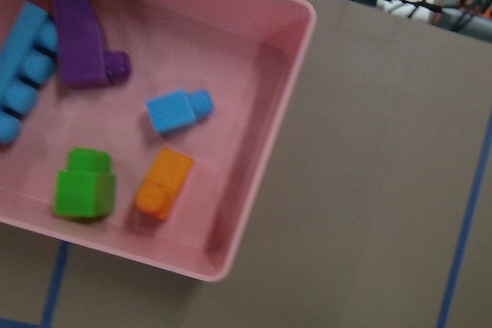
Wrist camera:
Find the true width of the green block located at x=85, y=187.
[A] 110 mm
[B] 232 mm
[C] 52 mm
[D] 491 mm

C

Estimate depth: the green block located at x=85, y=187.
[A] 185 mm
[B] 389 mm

B

